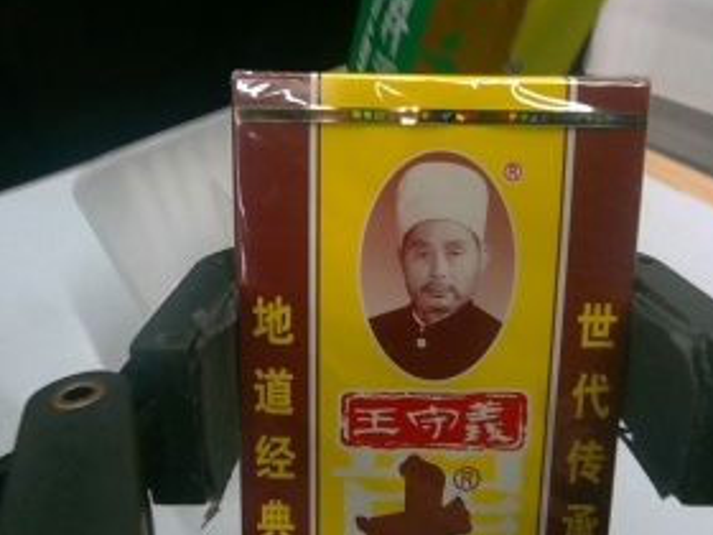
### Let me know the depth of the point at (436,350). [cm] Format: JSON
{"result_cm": 8.2}

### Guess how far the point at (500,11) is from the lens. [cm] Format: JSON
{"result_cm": 19.8}

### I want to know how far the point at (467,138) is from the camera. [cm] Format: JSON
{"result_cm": 7.6}

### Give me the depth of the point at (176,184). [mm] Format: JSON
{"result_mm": 301}

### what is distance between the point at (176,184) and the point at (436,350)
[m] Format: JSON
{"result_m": 0.251}

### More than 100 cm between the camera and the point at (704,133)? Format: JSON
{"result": true}

